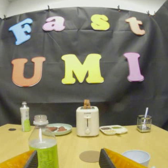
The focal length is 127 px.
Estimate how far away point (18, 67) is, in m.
0.973
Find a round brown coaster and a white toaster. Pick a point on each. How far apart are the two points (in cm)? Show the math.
Round brown coaster: pixel (89, 156), depth ≈ 40.3 cm
White toaster: pixel (87, 121), depth ≈ 64.8 cm
Gap in the image plane ≈ 10.4 cm
Depth gap = 64.8 - 40.3 = 24.5 cm
Total distance = √(gap in the image plane² + depth gap²) = √(10.4² + 24.5²) = 26.6 cm
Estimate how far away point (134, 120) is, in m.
0.916
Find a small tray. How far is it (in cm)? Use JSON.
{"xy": [113, 129], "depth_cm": 69.3}
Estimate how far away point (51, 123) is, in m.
0.954
